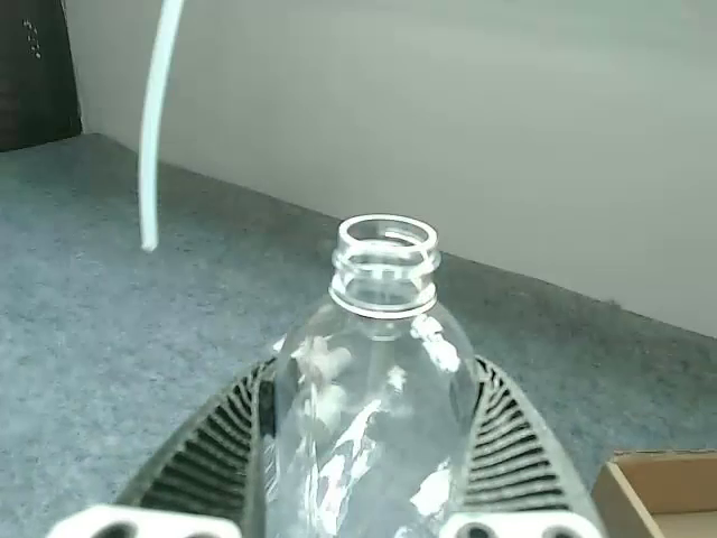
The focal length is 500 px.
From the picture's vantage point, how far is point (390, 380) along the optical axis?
0.100 metres

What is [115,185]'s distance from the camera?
1.796ft

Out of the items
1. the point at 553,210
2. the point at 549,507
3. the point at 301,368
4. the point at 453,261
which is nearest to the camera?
the point at 549,507

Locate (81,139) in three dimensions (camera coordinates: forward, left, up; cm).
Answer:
(66.2, 37.9, 17.0)

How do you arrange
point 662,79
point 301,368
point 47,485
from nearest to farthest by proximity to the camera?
point 301,368, point 47,485, point 662,79

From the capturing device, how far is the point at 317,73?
49.6cm

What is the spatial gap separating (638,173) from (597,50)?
0.098m

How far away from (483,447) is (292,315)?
29.6cm

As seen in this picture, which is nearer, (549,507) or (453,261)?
(549,507)

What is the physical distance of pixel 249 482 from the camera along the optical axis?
8.6 cm

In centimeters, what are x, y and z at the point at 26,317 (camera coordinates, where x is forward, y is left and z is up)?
(33.9, 23.1, -3.2)

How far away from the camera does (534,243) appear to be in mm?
459

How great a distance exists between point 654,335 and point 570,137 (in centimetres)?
17.3

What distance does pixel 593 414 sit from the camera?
0.321 metres

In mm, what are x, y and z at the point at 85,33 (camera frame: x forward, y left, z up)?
(620, 351, 290)

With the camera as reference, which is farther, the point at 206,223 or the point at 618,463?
the point at 206,223

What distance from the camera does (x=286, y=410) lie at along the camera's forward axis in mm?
105

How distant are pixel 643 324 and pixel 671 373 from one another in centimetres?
6.1

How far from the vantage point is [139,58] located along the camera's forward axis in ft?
1.951

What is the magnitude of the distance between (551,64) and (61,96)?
0.589 metres

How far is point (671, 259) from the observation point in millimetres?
411

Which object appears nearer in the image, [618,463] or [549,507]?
[549,507]

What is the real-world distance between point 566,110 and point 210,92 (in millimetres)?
378
